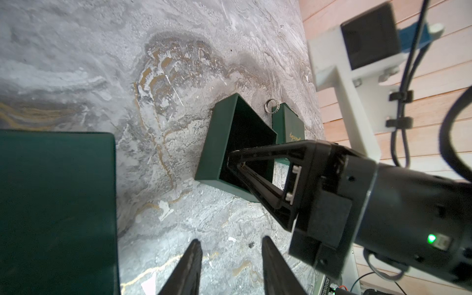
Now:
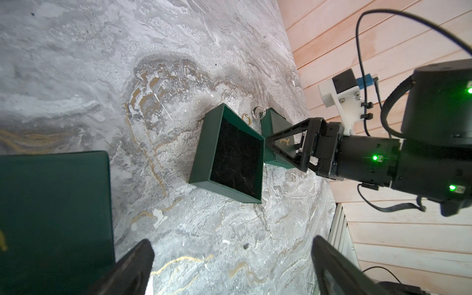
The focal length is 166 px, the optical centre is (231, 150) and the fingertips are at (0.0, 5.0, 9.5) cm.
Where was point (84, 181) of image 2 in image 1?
[87, 166]
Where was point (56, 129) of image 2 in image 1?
[57, 104]
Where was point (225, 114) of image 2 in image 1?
[238, 105]
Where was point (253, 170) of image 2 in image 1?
[263, 168]
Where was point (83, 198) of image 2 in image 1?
[85, 186]
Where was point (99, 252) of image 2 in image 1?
[102, 248]
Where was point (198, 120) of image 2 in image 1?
[210, 108]
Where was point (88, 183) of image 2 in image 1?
[91, 168]
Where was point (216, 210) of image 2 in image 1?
[224, 205]
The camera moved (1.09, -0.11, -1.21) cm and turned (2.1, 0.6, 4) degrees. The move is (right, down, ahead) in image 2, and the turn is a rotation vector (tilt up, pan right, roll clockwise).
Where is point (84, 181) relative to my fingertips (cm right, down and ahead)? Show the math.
Match in image 1: (87, 166)
Lens distortion: small
With the camera's turn undone = (87, 166) rotated by (-2.1, -0.6, -4) degrees = (85, 183)
Disparity in y = 183 - 181 = 2 px, too small to triangulate
Depth by eye: about 8.2 cm
Right of the camera = (x - centre x) * depth / focal length = (84 - 231) * 8.2 / 166 = -7.3 cm
Down from the camera = (y - centre y) * depth / focal length = (181 - 150) * 8.2 / 166 = 1.5 cm
Offset = (right, down, depth) - fingertips = (-7.3, 1.5, 8.2) - (0.0, 5.0, 9.5) = (-7.3, -3.5, -1.3) cm
Between the fingers? no
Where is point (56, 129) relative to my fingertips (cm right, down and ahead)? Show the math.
Match in image 1: (57, 104)
Lens distortion: small
With the camera's turn undone = (57, 104) rotated by (-2.1, -0.6, -4) degrees = (52, 122)
Disparity in y = 122 - 129 = -7 px, too small to triangulate
Depth by eye: about 10.3 cm
Right of the camera = (x - centre x) * depth / focal length = (56 - 231) * 10.3 / 166 = -10.9 cm
Down from the camera = (y - centre y) * depth / focal length = (129 - 150) * 10.3 / 166 = -1.3 cm
Offset = (right, down, depth) - fingertips = (-10.9, -1.3, 10.3) - (0.0, 5.0, 9.5) = (-10.9, -6.3, 0.8) cm
Between the fingers? no
